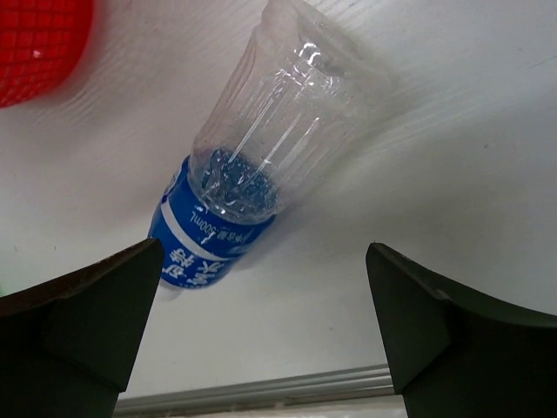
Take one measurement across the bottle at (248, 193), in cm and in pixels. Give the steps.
Actual size ≈ 16.4 cm
Endpoints: (197, 287), (338, 30)
Size in pixels = √((338 − 197)² + (287 − 30)²) = 293 px
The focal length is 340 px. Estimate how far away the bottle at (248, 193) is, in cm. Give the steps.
Distance from the camera = focal length × actual size / size in pixels = 340 × 16.4 / 293 = 19.0 cm
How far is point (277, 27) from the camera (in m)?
0.183
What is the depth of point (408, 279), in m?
0.104
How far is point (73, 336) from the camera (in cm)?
8.7
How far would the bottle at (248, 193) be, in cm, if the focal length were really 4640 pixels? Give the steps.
Distance from the camera = focal length × actual size / size in pixels = 4640 × 16.4 / 293 = 259.7 cm
